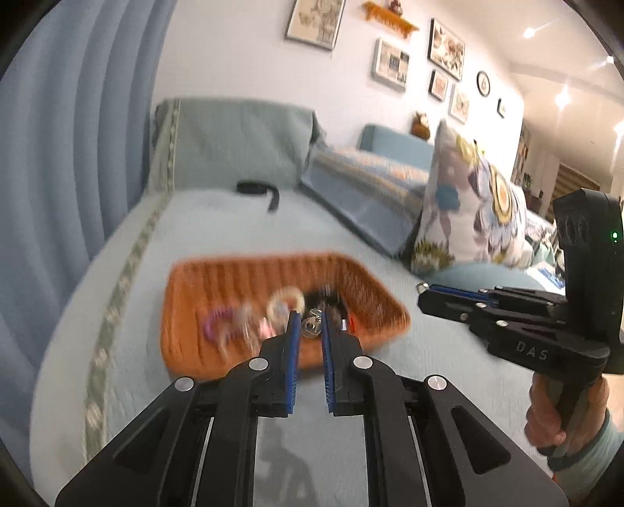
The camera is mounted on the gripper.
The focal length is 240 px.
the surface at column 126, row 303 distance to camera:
294 mm
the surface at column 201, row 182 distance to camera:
959 mm
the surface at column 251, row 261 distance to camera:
349 mm
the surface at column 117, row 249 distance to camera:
431 mm
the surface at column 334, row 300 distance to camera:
325 mm
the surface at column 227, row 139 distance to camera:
955 mm
